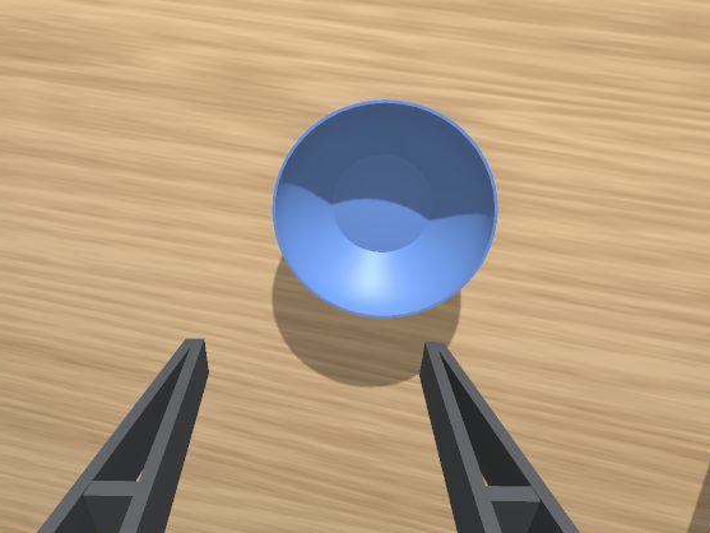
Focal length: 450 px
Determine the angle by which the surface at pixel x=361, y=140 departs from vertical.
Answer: Approximately 50 deg
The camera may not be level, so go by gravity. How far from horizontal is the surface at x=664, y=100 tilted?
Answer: Approximately 0 deg
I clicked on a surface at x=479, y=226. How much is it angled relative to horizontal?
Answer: Approximately 54 deg
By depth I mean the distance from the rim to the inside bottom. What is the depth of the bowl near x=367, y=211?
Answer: Approximately 33 mm
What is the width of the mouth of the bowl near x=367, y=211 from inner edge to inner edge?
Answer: Approximately 124 mm
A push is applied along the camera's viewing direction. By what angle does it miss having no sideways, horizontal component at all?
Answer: Approximately 20 deg
